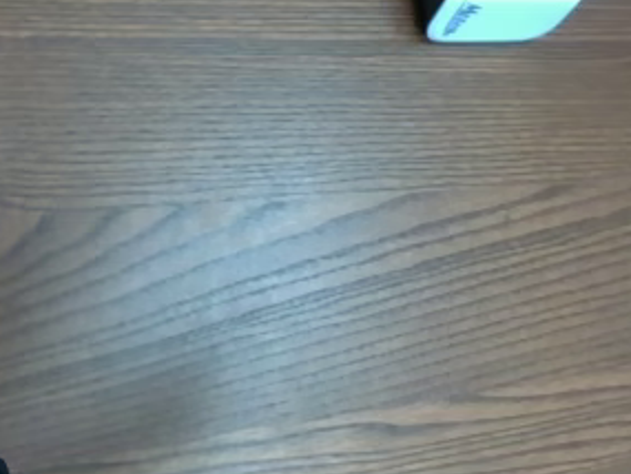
i need the depth for pixel (583, 29)
Give it in inches. -> The depth is 18.2 inches.
If you stretched a string from pixel (273, 235) straight to pixel (16, 455), how long would it be, in inches? -> The distance is about 6.3 inches.
So how far is pixel (583, 29) from pixel (184, 224), in inches? -> Roughly 11.4 inches in a straight line.
From where this photo was taken, how far away is pixel (273, 235), in inches? -> Its depth is about 15.3 inches.
What depth would a depth sensor at the camera report for pixel (16, 455), in inches? -> The depth is 13.5 inches.
Measure pixel (224, 193) to pixel (80, 371), straight line. Give it in inches. -> Approximately 4.4 inches.
Where along the depth axis is pixel (184, 224), counting from the camera, in inches? -> The camera is 14.8 inches from pixel (184, 224).
